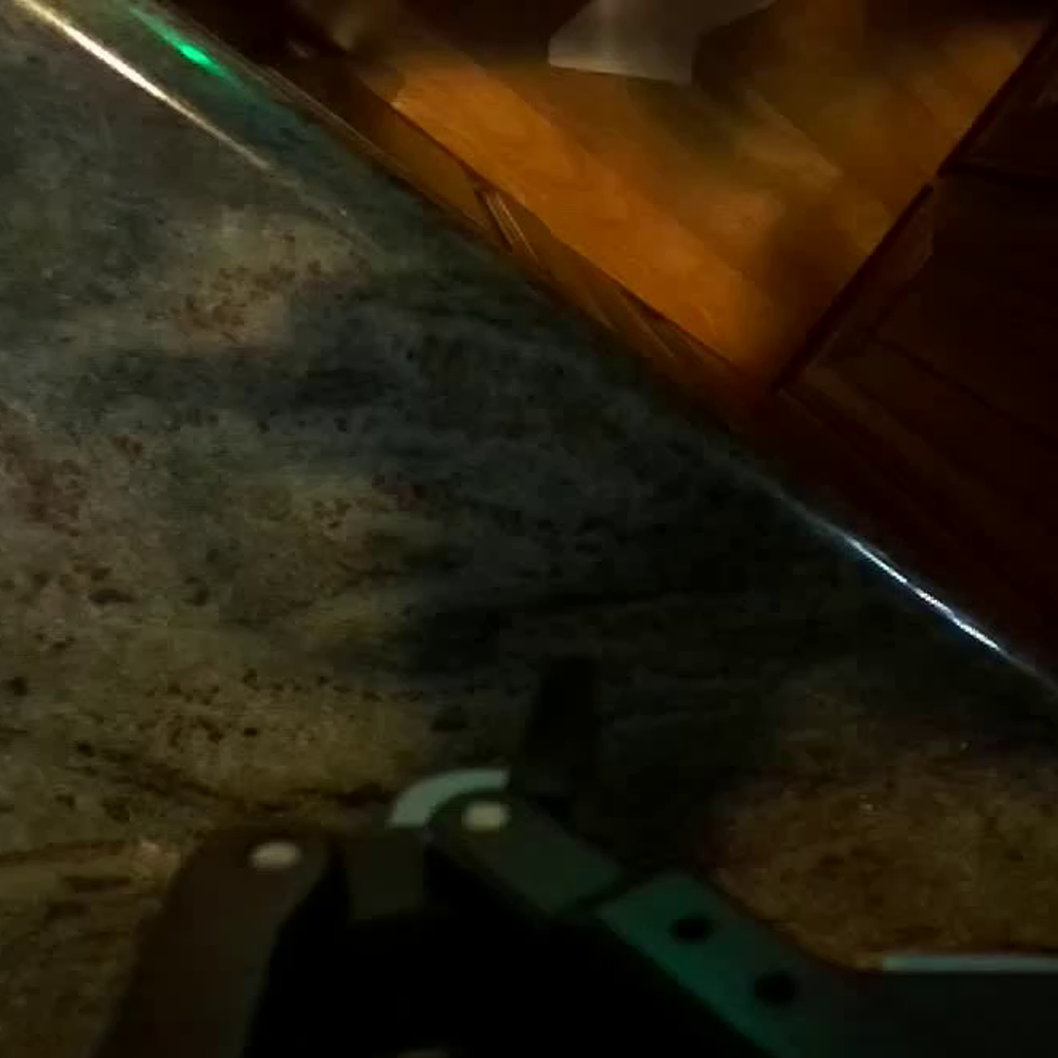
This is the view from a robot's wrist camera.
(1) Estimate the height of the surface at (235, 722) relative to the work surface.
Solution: 0.0 centimetres
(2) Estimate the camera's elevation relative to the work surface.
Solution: 33.7 centimetres
